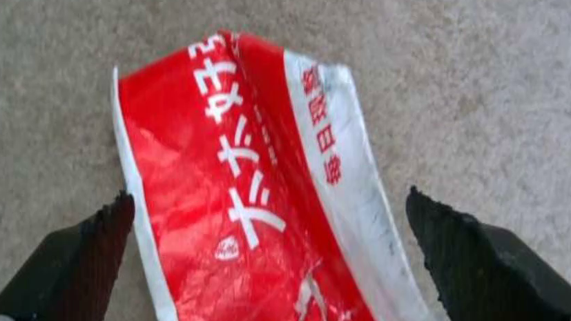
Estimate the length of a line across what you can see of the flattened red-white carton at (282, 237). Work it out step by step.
Physical span ≈ 8.9 cm
Opposite edges: (145, 274), (389, 210)
Apparent span = √((389 − 145)² + (274 − 210)²) = 252 px
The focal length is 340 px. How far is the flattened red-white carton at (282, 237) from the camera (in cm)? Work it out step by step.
Distance = focal length × physical span / apparent span = 340 × 8.9 / 252 = 12.0 cm
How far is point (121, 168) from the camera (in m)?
0.150
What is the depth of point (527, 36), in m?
0.222
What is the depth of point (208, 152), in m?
0.139
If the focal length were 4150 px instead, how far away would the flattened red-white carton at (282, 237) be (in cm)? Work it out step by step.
Distance = focal length × physical span / apparent span = 4150 × 8.9 / 252 = 146.6 cm
